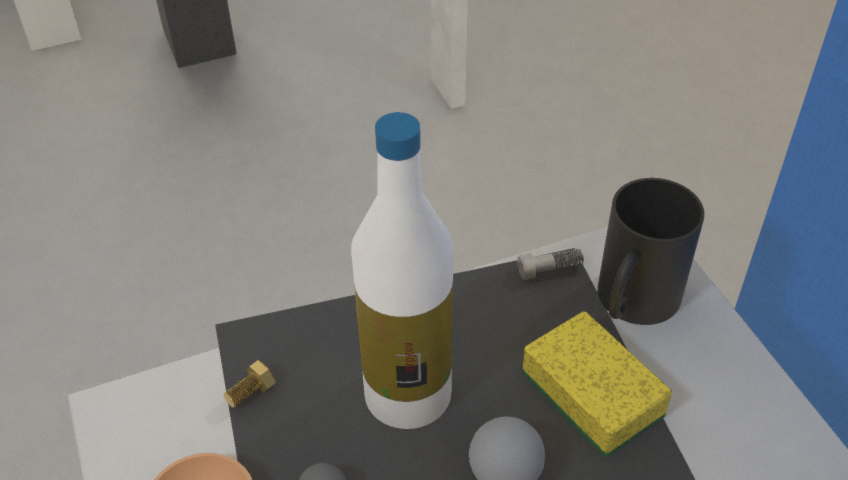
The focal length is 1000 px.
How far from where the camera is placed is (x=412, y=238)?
701 mm

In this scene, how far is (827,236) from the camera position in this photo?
1.041 meters

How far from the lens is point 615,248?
0.880m

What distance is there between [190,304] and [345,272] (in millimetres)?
319

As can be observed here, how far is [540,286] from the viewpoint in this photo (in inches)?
37.70

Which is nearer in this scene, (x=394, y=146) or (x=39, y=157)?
(x=394, y=146)

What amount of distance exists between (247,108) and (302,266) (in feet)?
1.823

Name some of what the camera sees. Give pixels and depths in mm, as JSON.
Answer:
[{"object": "bolt", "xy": [547, 262], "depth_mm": 954}, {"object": "sponge", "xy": [596, 383], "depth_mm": 832}]

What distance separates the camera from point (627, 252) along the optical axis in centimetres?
86.8

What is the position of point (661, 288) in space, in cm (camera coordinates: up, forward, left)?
(-4.3, 88.7, -21.2)

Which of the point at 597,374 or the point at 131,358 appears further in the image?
the point at 131,358

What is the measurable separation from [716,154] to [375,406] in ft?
5.452

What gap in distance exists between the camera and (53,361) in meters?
1.911

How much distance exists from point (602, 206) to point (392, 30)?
83.1 centimetres

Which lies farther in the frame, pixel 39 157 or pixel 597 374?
pixel 39 157

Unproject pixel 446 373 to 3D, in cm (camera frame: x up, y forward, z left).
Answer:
(-11.1, 82.4, -1.9)

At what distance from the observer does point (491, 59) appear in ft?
8.426

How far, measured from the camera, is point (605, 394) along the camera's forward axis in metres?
0.825
